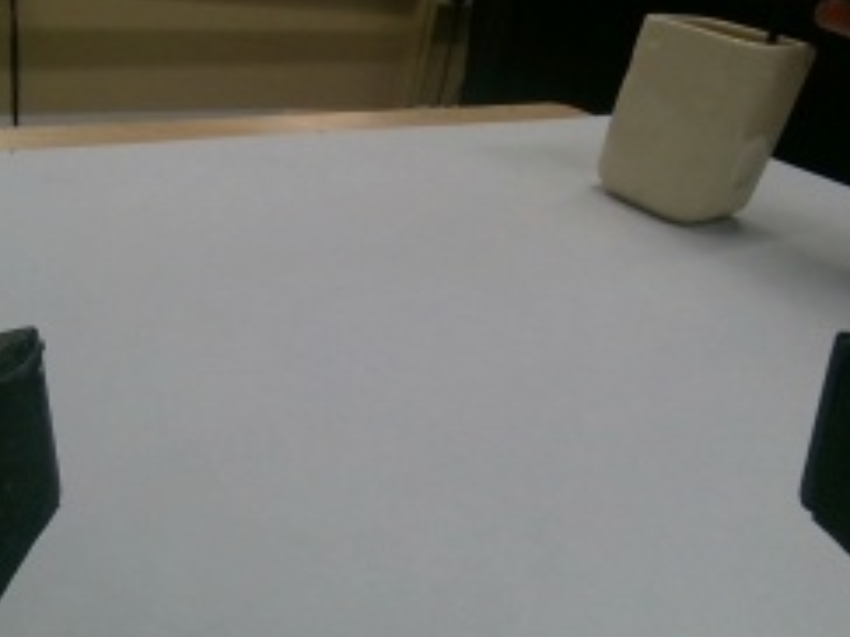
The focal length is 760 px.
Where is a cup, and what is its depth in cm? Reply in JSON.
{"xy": [711, 82], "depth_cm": 42.4}
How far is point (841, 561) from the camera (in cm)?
22.6
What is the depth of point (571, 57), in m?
1.454
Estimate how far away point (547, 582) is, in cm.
20.2
